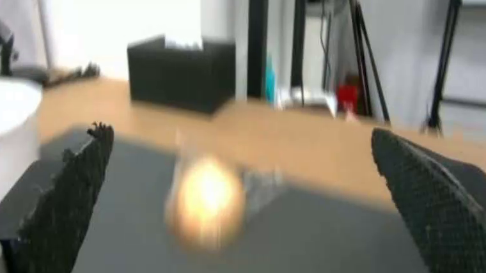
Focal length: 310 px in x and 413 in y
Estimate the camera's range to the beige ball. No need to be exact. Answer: approximately 307mm
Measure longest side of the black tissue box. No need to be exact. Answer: approximately 223mm
